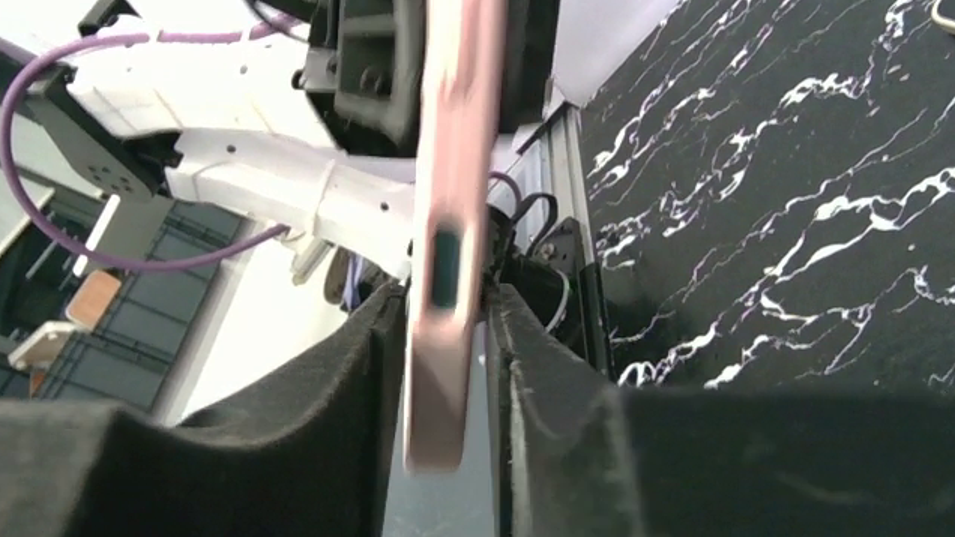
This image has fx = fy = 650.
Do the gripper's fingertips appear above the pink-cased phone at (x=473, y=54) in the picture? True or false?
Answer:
false
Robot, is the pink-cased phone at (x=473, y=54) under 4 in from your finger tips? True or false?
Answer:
true
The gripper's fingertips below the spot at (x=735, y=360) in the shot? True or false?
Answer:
false
